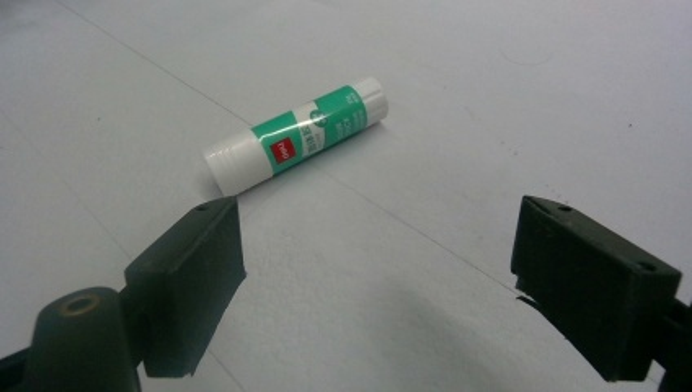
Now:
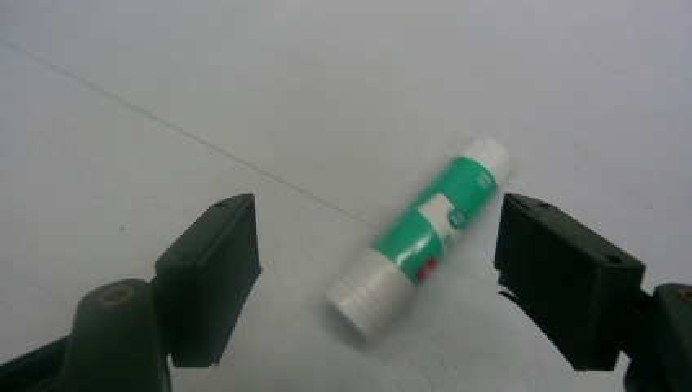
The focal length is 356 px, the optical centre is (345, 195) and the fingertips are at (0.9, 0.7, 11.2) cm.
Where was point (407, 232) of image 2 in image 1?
[276, 121]
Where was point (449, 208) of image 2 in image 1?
[314, 109]
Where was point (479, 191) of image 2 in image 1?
[346, 106]
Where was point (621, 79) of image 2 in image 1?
[525, 70]
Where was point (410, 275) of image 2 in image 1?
[267, 148]
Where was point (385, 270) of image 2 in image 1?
[249, 141]
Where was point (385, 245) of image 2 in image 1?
[258, 128]
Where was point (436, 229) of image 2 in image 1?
[298, 122]
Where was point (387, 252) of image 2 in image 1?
[255, 131]
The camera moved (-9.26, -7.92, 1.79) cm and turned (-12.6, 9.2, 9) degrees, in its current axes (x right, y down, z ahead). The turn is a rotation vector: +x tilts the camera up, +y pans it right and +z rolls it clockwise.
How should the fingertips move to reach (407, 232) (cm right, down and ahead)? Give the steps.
Same point in image 1: (276, 121)
Lens distortion: small
With the camera's turn undone = (276, 121) rotated by (12.6, -9.2, -9) degrees = (188, 46)
Parallax in x = 188 − 407 = -219 px
Pixels from centre = 188 − 345 = -157 px
Depth = (focal length × move right − pixels from centre × move ahead) ÷ parallax = (356 × (-9.26) − (-157) × 1.79) ÷ (-219) = (-3296.56 − (-281.03)) ÷ (-219) = -3015.53 ÷ (-219) = 13.8 cm
Right of the camera = (x − centre x) × depth ÷ focal length = (407 − 345) × 13.8 ÷ 356 = 2.4 cm
Down from the camera = (y − centre y) × depth ÷ focal length = (232 − 195) × 13.8 ÷ 356 = 1.4 cm
From the fingertips = (right, down, depth) − fingertips = (2.4, 1.4, 13.8) − (0.9, 0.7, 11.2) = (1.5, 0.7, 2.6) cm
Between the fingers? no
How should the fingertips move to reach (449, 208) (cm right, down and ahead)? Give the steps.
Same point in image 1: (314, 109)
Lens distortion: small
With the camera's turn undone = (314, 109) rotated by (12.6, -9.2, -9) degrees = (229, 27)
Parallax in x = 229 − 449 = -220 px
Pixels from centre = 229 − 345 = -116 px
Depth = (focal length × move right − pixels from centre × move ahead) ÷ parallax = (356 × (-9.26) − (-116) × 1.79) ÷ (-220) = (-3296.56 − (-207.64)) ÷ (-220) = -3088.92 ÷ (-220) = 14.0 cm
Right of the camera = (x − centre x) × depth ÷ focal length = (449 − 345) × 14.0 ÷ 356 = 4.1 cm
Down from the camera = (y − centre y) × depth ÷ focal length = (208 − 195) × 14.0 ÷ 356 = 0.5 cm
From the fingertips = (right, down, depth) − fingertips = (4.1, 0.5, 14.0) − (0.9, 0.7, 11.2) = (3.2, -0.2, 2.8) cm
Between the fingers? no
